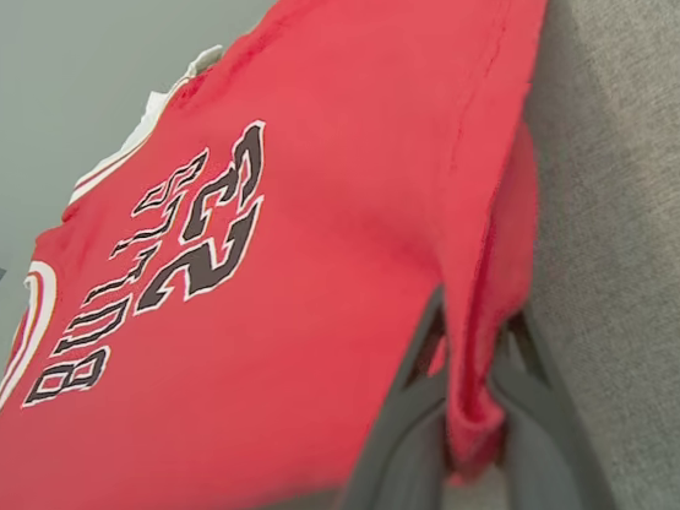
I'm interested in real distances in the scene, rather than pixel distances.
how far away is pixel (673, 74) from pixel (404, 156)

81 mm

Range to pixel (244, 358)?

213 mm

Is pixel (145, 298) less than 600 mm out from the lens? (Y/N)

Y

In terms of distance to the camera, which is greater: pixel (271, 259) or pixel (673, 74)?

pixel (271, 259)

